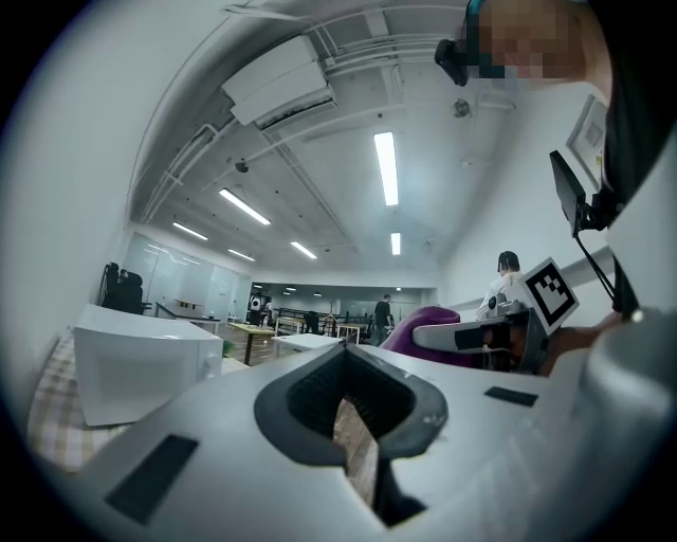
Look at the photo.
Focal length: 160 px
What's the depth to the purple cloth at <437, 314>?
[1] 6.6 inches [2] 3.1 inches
[1]

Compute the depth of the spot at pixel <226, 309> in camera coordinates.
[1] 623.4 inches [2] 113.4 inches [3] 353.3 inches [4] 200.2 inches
[4]

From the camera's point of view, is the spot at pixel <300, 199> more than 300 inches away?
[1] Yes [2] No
[2]

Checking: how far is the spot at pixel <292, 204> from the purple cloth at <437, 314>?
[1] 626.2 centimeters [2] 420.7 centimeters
[2]

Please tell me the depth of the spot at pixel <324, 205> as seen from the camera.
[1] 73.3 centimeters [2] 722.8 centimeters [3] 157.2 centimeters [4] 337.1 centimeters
[4]

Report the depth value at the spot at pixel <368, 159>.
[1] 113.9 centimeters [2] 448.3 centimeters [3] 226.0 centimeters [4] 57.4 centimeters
[3]

